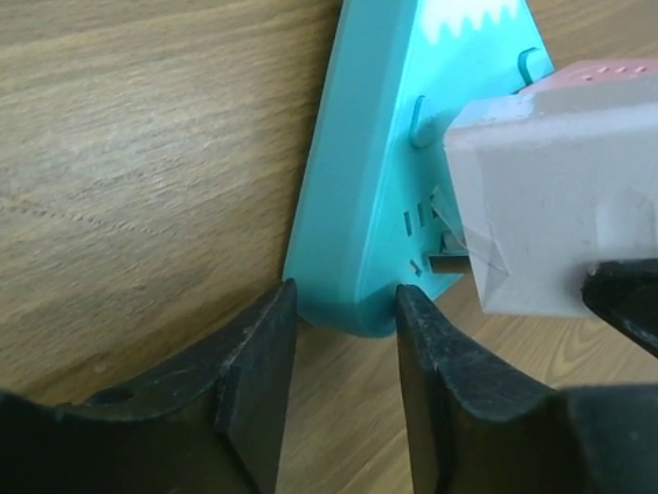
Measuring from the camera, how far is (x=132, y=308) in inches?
5.38

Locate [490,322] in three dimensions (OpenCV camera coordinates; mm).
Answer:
(71, 33, 232)

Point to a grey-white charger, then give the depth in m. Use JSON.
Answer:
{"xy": [595, 192], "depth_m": 0.108}

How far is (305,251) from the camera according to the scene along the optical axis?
0.499 ft

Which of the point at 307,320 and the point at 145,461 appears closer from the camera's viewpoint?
the point at 145,461

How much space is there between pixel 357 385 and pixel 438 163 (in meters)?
0.079

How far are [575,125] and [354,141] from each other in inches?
2.38

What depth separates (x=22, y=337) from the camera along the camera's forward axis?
122 millimetres

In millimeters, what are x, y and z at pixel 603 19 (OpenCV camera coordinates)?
(175, -144, 323)

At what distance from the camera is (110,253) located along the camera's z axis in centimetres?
13.4

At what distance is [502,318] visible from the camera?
238 mm

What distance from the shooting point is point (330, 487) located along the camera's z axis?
6.83 inches

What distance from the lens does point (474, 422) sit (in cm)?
5.1

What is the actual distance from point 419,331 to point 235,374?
1.48 inches

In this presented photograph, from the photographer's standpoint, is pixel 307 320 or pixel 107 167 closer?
pixel 107 167

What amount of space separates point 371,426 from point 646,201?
11.9 centimetres

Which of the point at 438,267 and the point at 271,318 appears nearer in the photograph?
the point at 271,318

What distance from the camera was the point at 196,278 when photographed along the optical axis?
0.147 metres

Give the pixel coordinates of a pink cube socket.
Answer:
(636,70)
